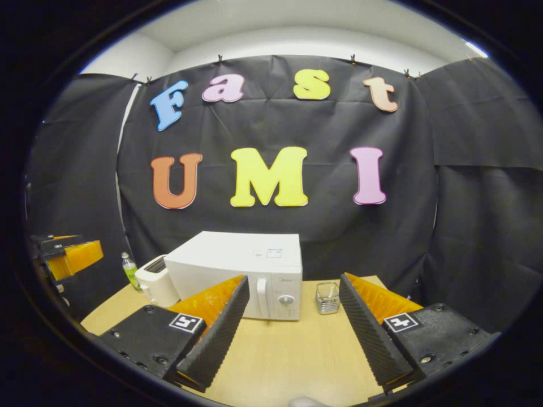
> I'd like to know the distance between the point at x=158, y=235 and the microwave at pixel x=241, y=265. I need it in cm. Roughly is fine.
approx. 58 cm
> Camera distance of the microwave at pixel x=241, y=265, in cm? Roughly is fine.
approx. 45 cm
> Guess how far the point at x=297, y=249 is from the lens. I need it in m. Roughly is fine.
approx. 0.57 m
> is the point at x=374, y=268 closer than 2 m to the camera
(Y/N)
Y
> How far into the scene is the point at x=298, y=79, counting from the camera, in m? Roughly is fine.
approx. 0.74 m
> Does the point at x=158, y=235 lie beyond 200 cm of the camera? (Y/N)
N
